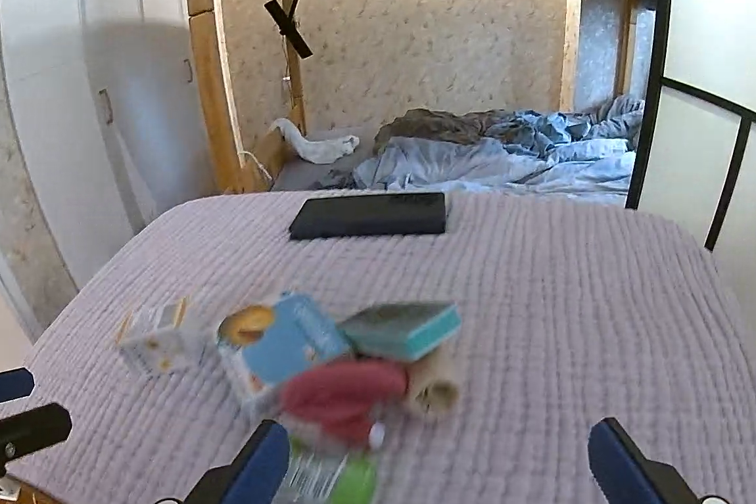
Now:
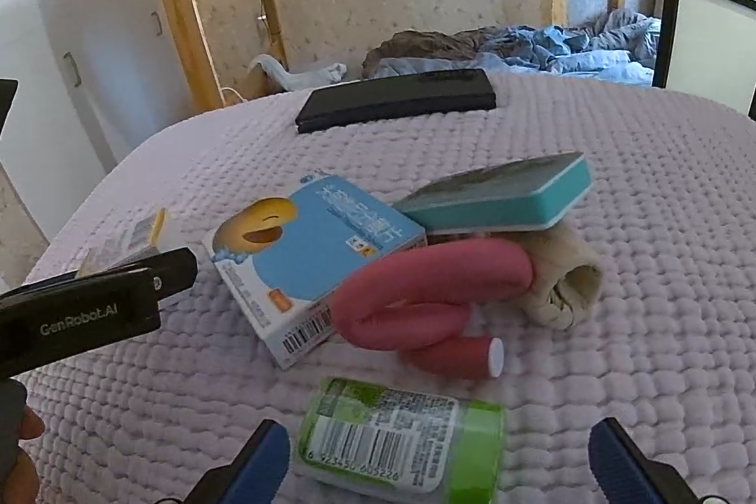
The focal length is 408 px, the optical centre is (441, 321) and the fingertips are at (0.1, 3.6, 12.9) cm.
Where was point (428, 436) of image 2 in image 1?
[323, 476]
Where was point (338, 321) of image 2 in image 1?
[284, 402]
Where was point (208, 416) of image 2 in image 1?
[202, 449]
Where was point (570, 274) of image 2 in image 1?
[434, 388]
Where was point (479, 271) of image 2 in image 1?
[370, 384]
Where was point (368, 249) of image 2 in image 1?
[314, 356]
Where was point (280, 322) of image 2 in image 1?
[254, 397]
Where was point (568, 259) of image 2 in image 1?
[430, 379]
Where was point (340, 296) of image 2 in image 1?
[287, 387]
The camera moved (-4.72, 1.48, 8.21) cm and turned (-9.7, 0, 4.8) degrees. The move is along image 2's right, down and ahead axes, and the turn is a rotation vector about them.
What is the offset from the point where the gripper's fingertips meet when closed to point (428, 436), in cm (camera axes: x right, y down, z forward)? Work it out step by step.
In image 1: (323, 476)
Lens distortion: too large to triangulate
Depth ~ 11.0 cm
Right of the camera = (x - centre x) * depth / focal length = (428 - 441) * 11.0 / 408 = -0.4 cm
Down from the camera = (y - centre y) * depth / focal length = (436 - 321) * 11.0 / 408 = 3.1 cm
From the fingertips = (right, down, depth) - fingertips = (-0.4, 3.1, 11.0) - (0.1, 3.6, 12.9) = (-0.5, -0.5, -1.9) cm
If I closed now, would that point be between the fingertips? yes
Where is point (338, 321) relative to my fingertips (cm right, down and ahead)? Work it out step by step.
In image 1: (284, 402)
Lens distortion: too large to triangulate
Depth ~ 11.5 cm
Right of the camera = (x - centre x) * depth / focal length = (338 - 441) * 11.5 / 408 = -2.9 cm
Down from the camera = (y - centre y) * depth / focal length = (321 - 321) * 11.5 / 408 = 0.0 cm
From the fingertips = (right, down, depth) - fingertips = (-2.9, 0.0, 11.5) - (0.1, 3.6, 12.9) = (-3.0, -3.6, -1.4) cm
If I closed now, would that point be between the fingertips? no
